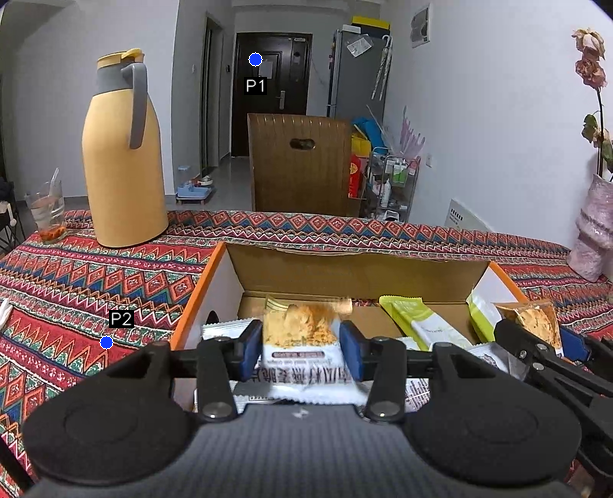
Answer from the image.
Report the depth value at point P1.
368.8 centimetres
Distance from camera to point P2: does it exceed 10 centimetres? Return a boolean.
true
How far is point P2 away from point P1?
471.5 centimetres
